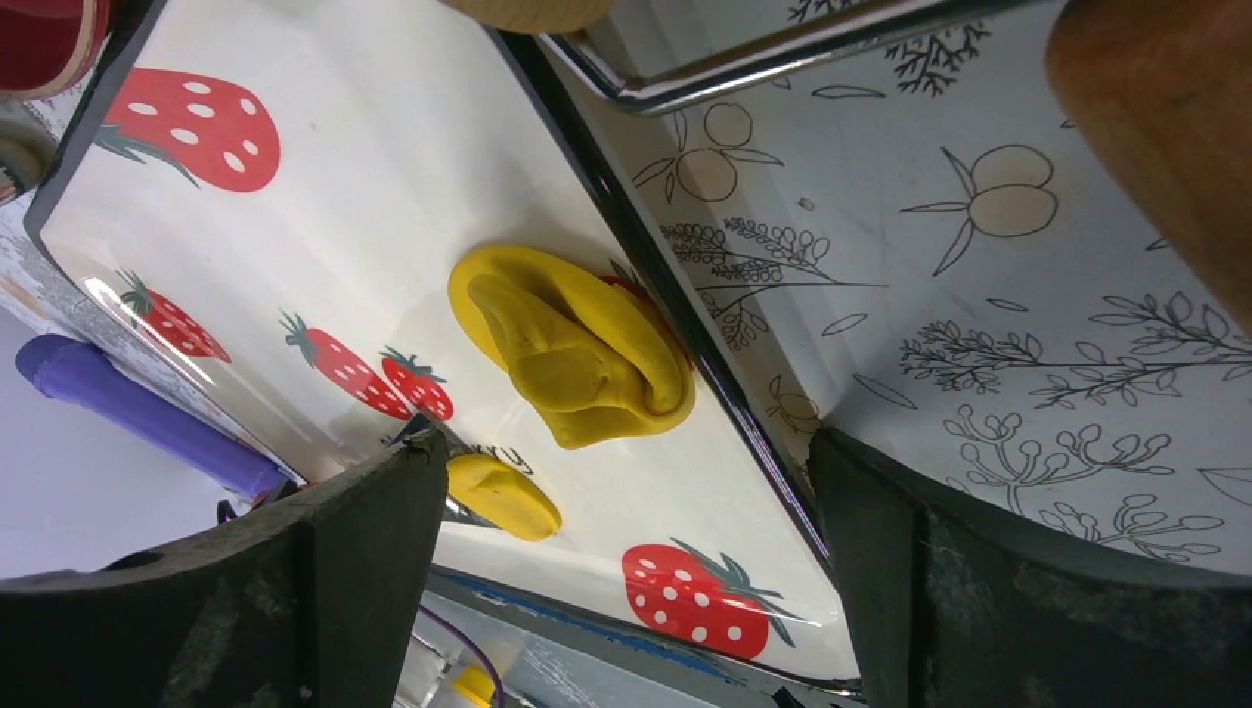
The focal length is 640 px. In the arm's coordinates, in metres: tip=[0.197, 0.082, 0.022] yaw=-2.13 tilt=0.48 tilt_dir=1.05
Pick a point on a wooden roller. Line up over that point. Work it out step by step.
Wooden roller: at (1149, 58)
Going straight down, the gripper lands at: (628, 439)
Offset right in the picture ≈ 0.051 m
Offset up in the picture ≈ 0.105 m
Picture right, in the arm's axes = (cos(yaw), sin(yaw)) = (cos(-2.13), sin(-2.13)) = (-0.531, -0.848)
Picture up, in the arm's axes = (-sin(yaw), cos(yaw)) = (0.848, -0.531)
Move = offset right * picture right + offset up * picture up = 0.051 * (-0.531, -0.848) + 0.105 * (0.848, -0.531) = (0.062, -0.099) m
Goal = tip + move = (0.197, 0.082) + (0.062, -0.099) = (0.259, -0.017) m
Distance to move = sqrt(0.062^2 + (-0.099)^2) = 0.117 m
Already lined up (within 0.02 m)? 0.117 >= 0.02, so no
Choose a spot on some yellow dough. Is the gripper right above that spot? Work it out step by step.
Yellow dough: at (585, 347)
Going straight down, the gripper lands at: (628, 439)
Offset right in the picture ≈ -0.011 m
Offset up in the picture ≈ 0.025 m
Picture right, in the arm's axes = (cos(yaw), sin(yaw)) = (cos(-2.13), sin(-2.13)) = (-0.531, -0.848)
Picture up, in the arm's axes = (-sin(yaw), cos(yaw)) = (0.848, -0.531)
Move = offset right * picture right + offset up * picture up = -0.011 * (-0.531, -0.848) + 0.025 * (0.848, -0.531) = (0.027, -0.004) m
Goal = tip + move = (0.197, 0.082) + (0.027, -0.004) = (0.224, 0.078) m
Distance to move = sqrt(0.027^2 + (-0.004)^2) = 0.027 m
Lined up (within 0.02 m)? 0.027 >= 0.02, so no
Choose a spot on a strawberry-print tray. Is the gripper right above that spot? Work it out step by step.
Strawberry-print tray: at (315, 143)
Going straight down, the gripper lands at: (628, 439)
Offset right in the picture ≈ -0.094 m
Offset up in the picture ≈ 0.043 m
Picture right, in the arm's axes = (cos(yaw), sin(yaw)) = (cos(-2.13), sin(-2.13)) = (-0.531, -0.848)
Picture up, in the arm's axes = (-sin(yaw), cos(yaw)) = (0.848, -0.531)
Move = offset right * picture right + offset up * picture up = -0.094 * (-0.531, -0.848) + 0.043 * (0.848, -0.531) = (0.086, 0.057) m
Goal = tip + move = (0.197, 0.082) + (0.086, 0.057) = (0.283, 0.139) m
Distance to move = sqrt(0.086^2 + 0.057^2) = 0.103 m
Lined up (within 0.02 m)? 0.103 >= 0.02, so no
